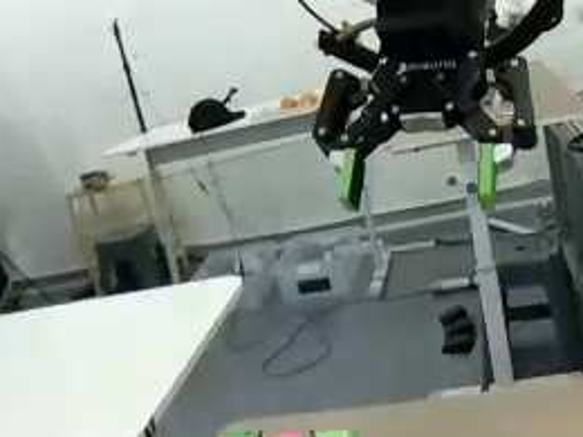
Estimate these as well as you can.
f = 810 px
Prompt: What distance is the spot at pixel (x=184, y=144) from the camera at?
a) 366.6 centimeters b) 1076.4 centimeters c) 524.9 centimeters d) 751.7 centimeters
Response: a

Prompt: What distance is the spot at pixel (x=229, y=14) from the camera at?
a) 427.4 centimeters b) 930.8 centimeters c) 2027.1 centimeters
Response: a

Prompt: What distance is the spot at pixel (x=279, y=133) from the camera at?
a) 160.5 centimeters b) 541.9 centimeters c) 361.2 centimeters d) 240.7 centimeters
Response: c

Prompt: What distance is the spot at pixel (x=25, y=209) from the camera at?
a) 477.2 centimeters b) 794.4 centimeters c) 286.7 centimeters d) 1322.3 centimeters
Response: a

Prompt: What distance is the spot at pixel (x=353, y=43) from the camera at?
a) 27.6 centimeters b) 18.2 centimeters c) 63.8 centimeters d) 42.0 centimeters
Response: c

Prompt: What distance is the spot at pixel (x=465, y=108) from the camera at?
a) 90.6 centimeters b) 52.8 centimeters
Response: b

